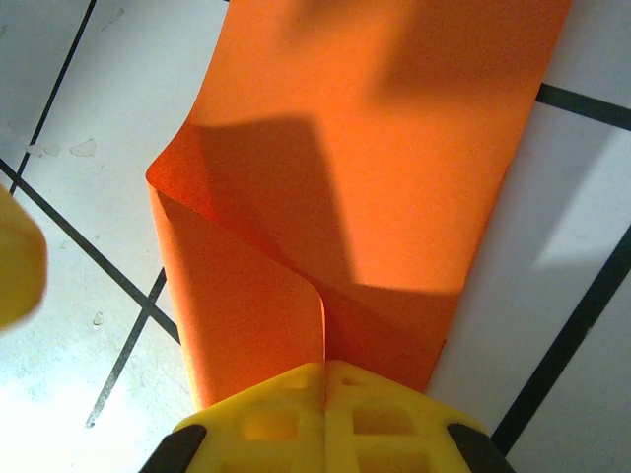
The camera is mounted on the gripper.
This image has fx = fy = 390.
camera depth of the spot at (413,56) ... 93 mm.
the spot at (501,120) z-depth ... 83 mm.
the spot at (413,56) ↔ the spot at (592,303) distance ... 66 mm.
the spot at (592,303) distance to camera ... 75 mm.
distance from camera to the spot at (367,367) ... 89 mm.
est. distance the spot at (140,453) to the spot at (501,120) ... 137 mm.
